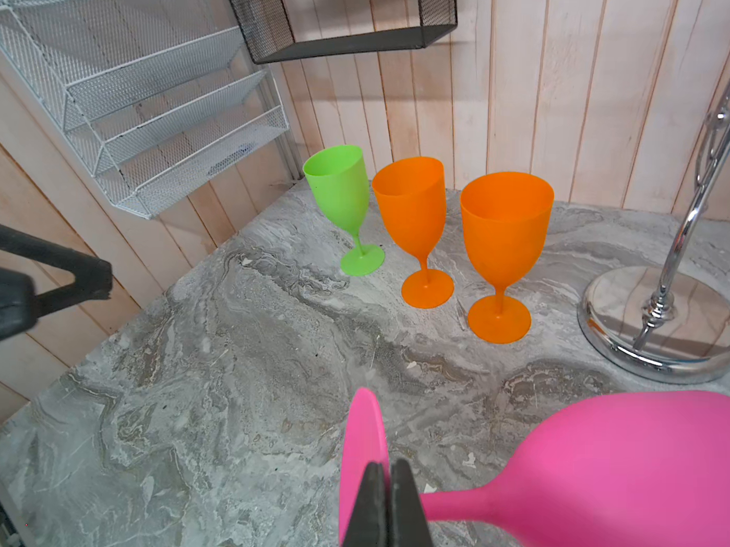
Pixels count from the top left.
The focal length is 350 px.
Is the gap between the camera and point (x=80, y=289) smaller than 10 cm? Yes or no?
no
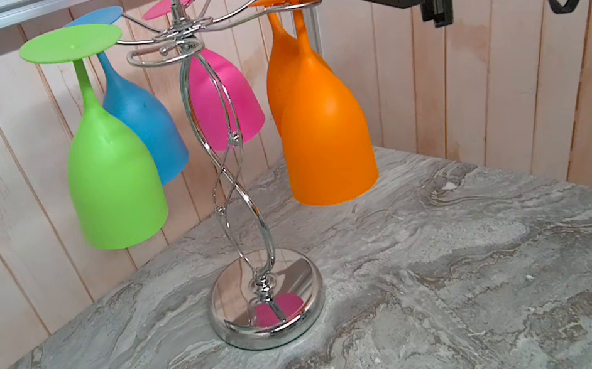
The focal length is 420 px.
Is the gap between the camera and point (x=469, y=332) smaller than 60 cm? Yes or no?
yes
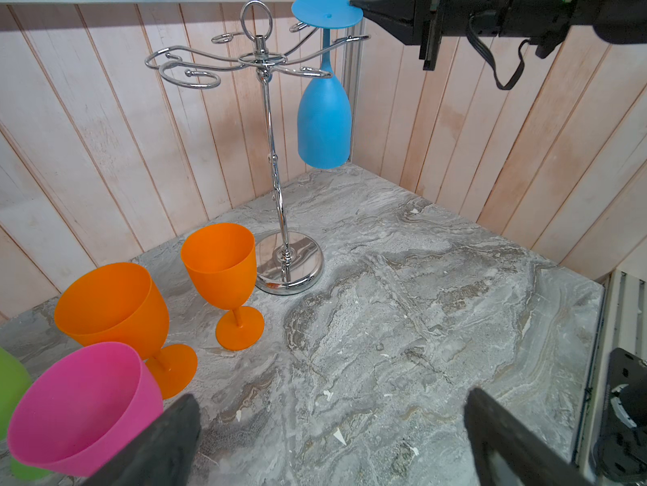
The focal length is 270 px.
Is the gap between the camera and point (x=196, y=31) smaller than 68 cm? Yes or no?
yes
